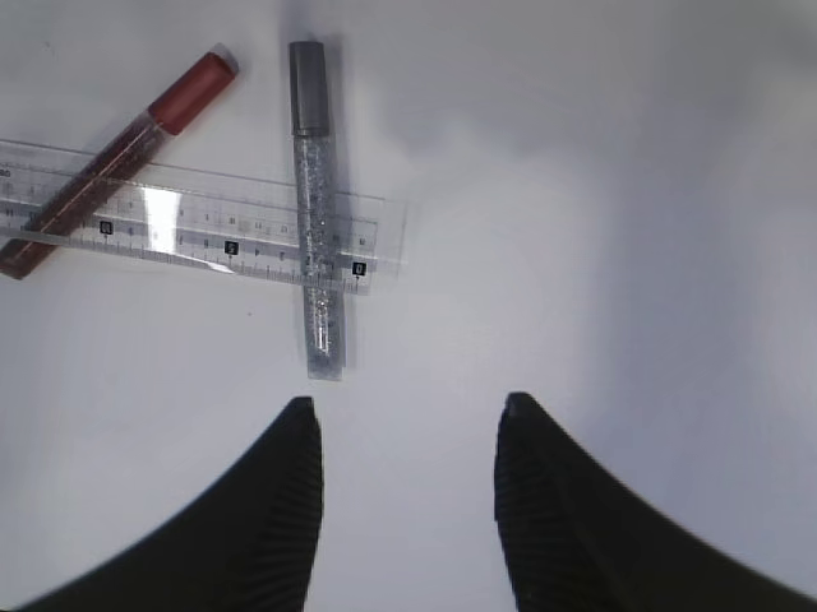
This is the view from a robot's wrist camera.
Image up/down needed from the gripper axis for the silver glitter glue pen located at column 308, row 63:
up
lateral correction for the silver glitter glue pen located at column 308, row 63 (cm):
3.2 to the left
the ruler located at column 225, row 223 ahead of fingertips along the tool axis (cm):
12.9
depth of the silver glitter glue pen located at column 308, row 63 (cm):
22.3
